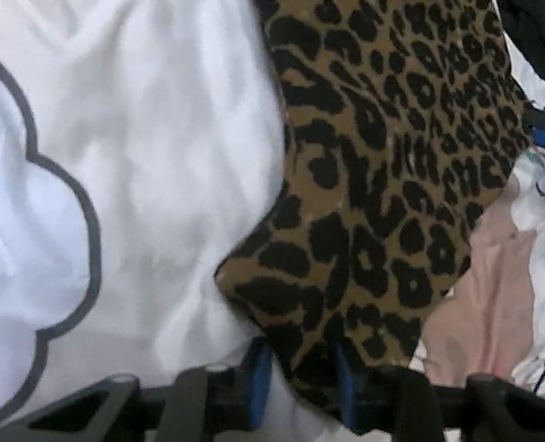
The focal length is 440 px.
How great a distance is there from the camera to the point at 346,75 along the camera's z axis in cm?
17.9

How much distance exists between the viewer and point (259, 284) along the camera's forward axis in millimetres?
139

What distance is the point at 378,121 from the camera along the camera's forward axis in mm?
172

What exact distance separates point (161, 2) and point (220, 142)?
0.06 meters

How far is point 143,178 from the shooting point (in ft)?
0.46

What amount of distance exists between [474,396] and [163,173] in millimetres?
117

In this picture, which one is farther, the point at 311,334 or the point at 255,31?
the point at 255,31

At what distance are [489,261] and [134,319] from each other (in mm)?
237

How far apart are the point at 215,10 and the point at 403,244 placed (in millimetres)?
132

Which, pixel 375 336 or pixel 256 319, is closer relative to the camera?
pixel 256 319

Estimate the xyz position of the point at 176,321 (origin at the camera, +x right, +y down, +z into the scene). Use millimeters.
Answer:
(-32, 33, 138)

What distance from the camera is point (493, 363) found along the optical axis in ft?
0.84

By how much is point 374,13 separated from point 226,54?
8.9cm

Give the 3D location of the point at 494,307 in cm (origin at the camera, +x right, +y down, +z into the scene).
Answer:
(15.1, 5.8, 25.9)

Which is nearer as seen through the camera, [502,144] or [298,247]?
[298,247]

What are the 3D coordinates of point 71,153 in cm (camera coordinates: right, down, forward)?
(-6.4, -2.2, 12.5)

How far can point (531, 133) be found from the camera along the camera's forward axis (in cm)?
31.6

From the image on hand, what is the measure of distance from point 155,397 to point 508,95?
1.113 feet

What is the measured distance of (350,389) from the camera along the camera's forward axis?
0.329 feet

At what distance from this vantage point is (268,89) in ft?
0.58

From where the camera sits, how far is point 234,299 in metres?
0.14

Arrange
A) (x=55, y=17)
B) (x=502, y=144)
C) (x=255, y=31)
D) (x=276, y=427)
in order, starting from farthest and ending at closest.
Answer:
(x=502, y=144)
(x=255, y=31)
(x=276, y=427)
(x=55, y=17)

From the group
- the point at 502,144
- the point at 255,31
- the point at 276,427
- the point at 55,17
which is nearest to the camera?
the point at 55,17
